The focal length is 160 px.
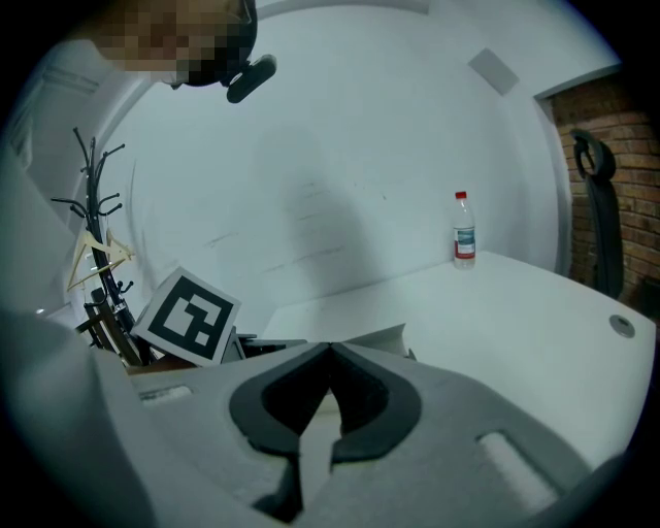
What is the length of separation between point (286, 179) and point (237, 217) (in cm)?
19.7

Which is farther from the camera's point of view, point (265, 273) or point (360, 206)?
point (265, 273)

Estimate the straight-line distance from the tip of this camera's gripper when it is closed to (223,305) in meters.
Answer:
0.083

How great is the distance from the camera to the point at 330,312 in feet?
1.345

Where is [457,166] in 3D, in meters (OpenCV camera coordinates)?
(0.442, -0.335, 0.404)

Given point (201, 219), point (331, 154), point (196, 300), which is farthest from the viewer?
point (201, 219)

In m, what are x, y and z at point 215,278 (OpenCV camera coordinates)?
(-0.429, 0.062, 0.498)

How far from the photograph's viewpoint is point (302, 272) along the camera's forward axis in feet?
1.612

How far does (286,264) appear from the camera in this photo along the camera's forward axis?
0.485 metres

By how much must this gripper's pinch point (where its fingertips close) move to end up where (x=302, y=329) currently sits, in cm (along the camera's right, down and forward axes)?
(-6.4, 11.6, 26.2)

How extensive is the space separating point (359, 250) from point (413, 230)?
187 mm

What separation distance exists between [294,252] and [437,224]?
480mm

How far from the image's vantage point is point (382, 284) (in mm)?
480

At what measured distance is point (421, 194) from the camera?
43.3 centimetres

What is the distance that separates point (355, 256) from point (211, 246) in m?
0.498

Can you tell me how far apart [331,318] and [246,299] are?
1.084 ft

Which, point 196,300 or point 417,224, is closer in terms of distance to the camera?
point 196,300

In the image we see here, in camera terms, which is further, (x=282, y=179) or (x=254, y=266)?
(x=254, y=266)

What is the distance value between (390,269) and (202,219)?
26.41 inches

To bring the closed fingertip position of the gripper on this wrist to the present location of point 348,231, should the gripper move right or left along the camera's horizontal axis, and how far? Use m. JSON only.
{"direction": "right", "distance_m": 0.059}

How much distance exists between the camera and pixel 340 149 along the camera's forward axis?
40.4 cm

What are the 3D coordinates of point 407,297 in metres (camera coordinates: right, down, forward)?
(0.197, 0.090, 0.370)

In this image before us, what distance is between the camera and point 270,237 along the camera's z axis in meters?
0.466

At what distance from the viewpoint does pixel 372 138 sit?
39.4 centimetres

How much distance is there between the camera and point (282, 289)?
50.4cm

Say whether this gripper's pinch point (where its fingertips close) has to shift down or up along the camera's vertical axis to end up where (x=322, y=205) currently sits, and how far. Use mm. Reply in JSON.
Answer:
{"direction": "up", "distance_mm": 220}

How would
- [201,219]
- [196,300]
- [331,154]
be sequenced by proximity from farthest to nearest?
1. [201,219]
2. [331,154]
3. [196,300]
